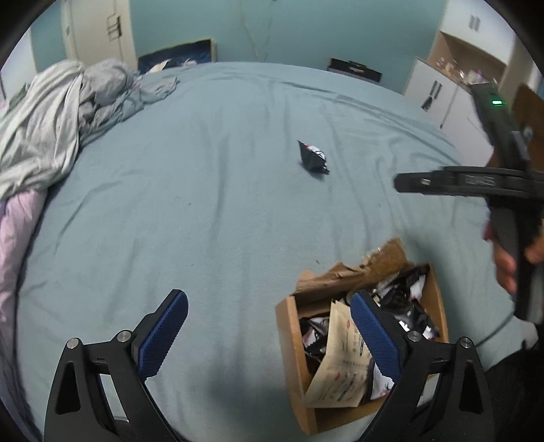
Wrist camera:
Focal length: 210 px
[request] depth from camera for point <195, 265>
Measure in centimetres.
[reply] Depth: 24.0cm.
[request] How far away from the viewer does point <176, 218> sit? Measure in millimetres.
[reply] 270mm or so.
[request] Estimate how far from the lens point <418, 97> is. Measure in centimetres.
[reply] Maybe 114.4cm.
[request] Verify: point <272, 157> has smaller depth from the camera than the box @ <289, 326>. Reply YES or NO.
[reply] NO
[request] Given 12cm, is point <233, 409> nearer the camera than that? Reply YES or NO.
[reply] NO
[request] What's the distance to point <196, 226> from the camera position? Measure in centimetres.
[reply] That's 26.7cm.
